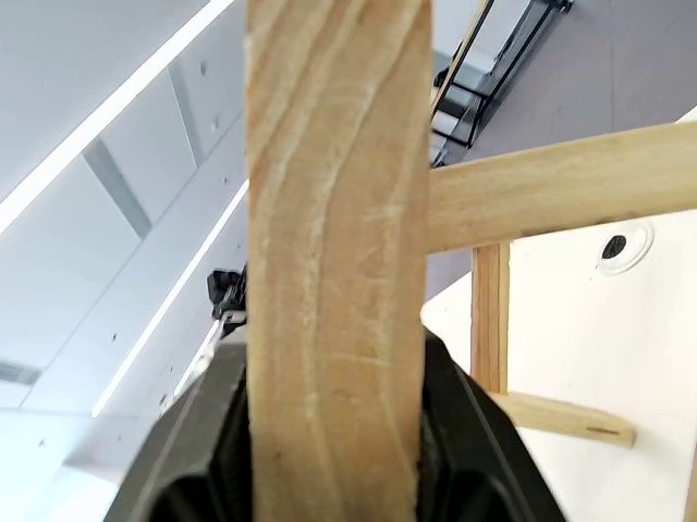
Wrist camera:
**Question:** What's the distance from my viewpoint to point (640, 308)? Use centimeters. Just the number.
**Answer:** 28.5

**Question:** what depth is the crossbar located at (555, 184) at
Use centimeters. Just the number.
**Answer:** 9.3

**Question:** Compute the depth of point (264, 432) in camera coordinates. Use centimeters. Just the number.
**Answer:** 6.1

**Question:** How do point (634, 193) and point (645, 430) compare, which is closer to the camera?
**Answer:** point (634, 193)

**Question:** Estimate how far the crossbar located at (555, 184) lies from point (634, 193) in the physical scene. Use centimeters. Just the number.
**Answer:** 2.1

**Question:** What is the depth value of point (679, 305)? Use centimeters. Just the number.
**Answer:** 25.3

